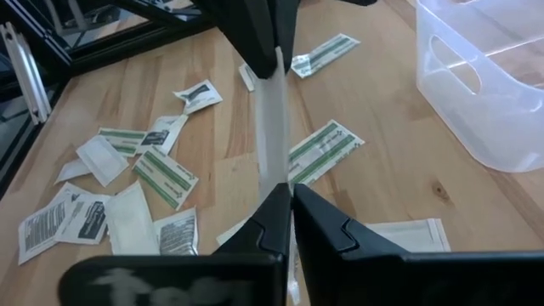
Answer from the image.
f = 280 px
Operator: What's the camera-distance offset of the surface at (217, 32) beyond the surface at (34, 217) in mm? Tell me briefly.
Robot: 157 mm more distance.
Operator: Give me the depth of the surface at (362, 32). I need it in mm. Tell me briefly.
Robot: Around 337 mm.
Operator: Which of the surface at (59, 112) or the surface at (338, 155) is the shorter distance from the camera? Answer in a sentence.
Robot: The surface at (338, 155) is closer to the camera.
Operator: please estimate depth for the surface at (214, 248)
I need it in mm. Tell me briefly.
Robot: Depth: 216 mm.
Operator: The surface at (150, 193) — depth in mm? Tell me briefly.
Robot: Roughly 266 mm from the viewpoint.
